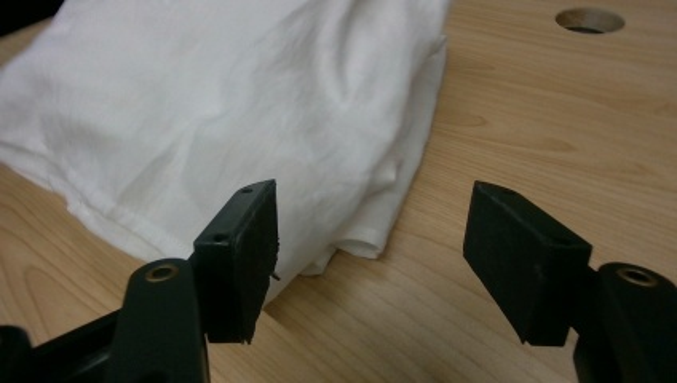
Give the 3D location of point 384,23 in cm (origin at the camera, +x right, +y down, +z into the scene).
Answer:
(2.2, -8.0, 16.4)

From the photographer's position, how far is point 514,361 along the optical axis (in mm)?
128

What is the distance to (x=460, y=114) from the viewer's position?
22.6cm

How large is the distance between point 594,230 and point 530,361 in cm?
7.3

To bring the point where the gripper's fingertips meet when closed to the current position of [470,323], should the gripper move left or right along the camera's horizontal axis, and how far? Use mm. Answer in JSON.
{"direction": "right", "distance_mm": 44}

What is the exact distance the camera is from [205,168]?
0.139 metres

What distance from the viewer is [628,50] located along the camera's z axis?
10.00 inches

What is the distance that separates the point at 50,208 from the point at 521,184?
0.896 ft

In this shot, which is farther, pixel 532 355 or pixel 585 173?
pixel 585 173

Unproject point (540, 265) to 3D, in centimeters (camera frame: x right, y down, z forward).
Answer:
(4.0, 1.5, 6.8)

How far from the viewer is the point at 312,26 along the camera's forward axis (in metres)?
0.161

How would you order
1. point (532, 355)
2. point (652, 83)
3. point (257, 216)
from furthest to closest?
1. point (652, 83)
2. point (532, 355)
3. point (257, 216)

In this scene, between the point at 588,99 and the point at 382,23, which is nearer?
the point at 382,23

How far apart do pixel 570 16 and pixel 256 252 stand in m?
0.360

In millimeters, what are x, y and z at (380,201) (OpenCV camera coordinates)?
(21, 5, 169)

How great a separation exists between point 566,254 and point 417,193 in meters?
0.122

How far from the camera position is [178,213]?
0.140m

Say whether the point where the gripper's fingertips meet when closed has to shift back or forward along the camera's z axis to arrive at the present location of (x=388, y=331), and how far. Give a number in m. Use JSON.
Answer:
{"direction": "forward", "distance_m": 0.028}

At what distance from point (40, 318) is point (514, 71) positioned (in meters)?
0.319

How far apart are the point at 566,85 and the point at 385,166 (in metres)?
0.170

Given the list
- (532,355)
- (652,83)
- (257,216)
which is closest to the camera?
(257,216)

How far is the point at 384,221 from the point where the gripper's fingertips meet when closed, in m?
0.056

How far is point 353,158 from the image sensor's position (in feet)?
0.455

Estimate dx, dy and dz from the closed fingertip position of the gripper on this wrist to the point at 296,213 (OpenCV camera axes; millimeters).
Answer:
(-24, 2, 15)

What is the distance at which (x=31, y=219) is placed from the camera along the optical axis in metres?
0.204

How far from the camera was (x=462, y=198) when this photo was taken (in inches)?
7.16

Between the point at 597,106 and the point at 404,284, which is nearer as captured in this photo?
the point at 404,284
